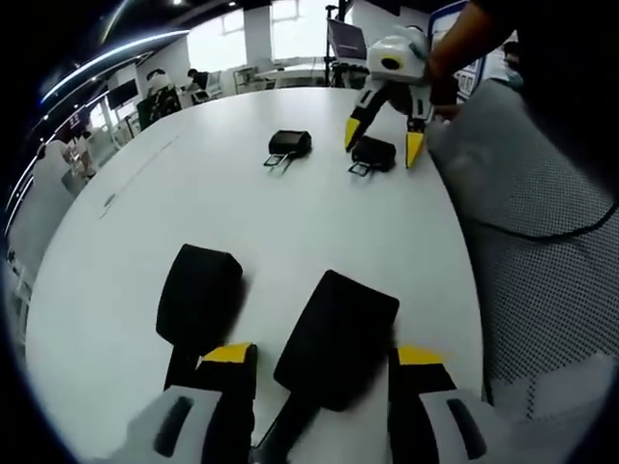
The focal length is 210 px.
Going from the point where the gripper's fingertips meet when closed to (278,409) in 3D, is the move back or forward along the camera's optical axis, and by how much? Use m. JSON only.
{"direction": "back", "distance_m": 0.020}

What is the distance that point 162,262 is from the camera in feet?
0.516

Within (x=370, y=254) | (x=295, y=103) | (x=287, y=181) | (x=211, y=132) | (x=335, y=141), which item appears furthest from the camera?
(x=295, y=103)

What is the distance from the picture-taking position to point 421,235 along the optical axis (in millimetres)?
173

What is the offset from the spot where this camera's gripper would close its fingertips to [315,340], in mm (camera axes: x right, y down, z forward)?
(-5, -9, -16)

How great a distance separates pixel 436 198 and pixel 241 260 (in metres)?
0.216

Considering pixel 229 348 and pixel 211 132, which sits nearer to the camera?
pixel 229 348

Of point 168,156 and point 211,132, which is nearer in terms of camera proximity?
point 168,156

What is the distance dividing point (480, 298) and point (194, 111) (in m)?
0.890

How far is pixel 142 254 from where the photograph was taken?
6.38 inches

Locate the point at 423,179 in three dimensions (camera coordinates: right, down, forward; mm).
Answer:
(133, -85, 225)

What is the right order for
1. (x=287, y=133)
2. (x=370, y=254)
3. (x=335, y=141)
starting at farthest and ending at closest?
(x=335, y=141)
(x=287, y=133)
(x=370, y=254)

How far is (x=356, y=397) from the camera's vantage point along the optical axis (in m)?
0.101

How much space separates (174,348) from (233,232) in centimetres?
11.3

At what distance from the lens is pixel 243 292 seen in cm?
14.3

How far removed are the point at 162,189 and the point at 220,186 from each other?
0.111m

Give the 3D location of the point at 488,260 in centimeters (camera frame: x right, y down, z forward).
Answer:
(16.9, 1.4, 14.9)

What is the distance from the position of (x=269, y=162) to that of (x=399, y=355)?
0.247 m

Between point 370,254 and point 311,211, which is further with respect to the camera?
point 311,211

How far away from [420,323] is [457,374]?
5.4cm

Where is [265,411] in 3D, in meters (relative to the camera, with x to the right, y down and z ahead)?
(-0.033, 0.104, 0.094)

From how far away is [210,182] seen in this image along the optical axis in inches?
8.86

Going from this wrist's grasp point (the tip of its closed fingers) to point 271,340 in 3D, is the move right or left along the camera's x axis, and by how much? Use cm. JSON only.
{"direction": "left", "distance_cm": 3.4}

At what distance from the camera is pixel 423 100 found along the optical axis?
193mm

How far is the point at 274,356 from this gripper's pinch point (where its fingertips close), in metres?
0.034

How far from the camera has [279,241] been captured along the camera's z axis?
0.170m

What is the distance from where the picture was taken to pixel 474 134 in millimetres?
181
